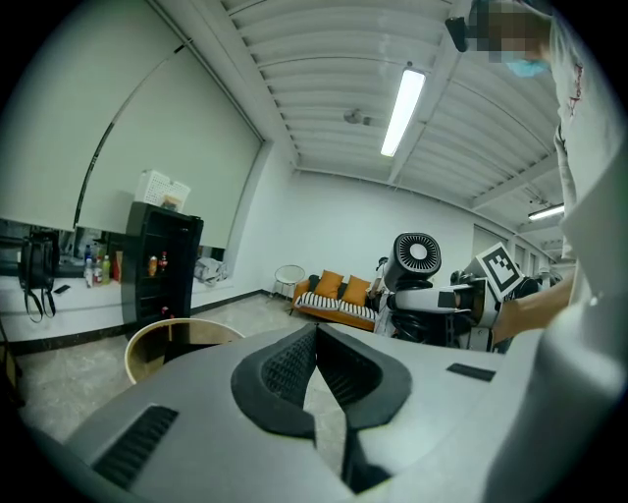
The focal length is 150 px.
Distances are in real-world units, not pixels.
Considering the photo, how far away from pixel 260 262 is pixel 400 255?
8.797 feet

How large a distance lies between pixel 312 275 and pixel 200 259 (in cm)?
186.3

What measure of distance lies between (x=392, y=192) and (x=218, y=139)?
3011 mm

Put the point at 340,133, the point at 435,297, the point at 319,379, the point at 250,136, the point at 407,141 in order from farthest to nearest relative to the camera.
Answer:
the point at 340,133 > the point at 250,136 > the point at 407,141 > the point at 319,379 > the point at 435,297

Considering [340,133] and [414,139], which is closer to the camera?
[414,139]

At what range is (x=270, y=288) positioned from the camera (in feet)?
9.44

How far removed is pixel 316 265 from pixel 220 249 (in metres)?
1.69

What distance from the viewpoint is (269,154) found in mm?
2034

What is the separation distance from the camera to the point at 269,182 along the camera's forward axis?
2.26 m

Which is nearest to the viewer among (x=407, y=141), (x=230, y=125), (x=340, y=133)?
(x=230, y=125)

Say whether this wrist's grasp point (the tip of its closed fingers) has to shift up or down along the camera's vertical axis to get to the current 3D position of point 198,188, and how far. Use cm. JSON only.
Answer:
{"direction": "up", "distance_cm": 71.5}

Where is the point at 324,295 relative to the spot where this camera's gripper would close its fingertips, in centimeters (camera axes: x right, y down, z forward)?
(10.9, 71.1, 227.0)

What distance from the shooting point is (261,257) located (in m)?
2.60

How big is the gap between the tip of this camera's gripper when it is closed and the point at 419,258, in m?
0.15

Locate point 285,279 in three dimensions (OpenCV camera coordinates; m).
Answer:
(-0.608, 0.576, 2.725)

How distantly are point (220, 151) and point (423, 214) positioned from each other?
352.3cm

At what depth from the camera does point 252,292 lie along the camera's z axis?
252.1 centimetres

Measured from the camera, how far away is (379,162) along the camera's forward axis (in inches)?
94.33

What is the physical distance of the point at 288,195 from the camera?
298.6cm

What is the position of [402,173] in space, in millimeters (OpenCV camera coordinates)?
(1679, -1488, 2485)

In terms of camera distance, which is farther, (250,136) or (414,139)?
(250,136)

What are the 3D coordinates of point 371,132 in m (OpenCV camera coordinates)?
(0.792, -1.715, 1.763)

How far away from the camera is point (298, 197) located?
2957 millimetres

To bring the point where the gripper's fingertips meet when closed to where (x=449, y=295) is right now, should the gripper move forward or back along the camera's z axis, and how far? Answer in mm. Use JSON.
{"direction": "forward", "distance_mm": 24}

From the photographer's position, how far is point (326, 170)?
2.82m

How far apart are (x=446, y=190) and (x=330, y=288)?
3.14 meters

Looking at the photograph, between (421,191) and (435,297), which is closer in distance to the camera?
(435,297)
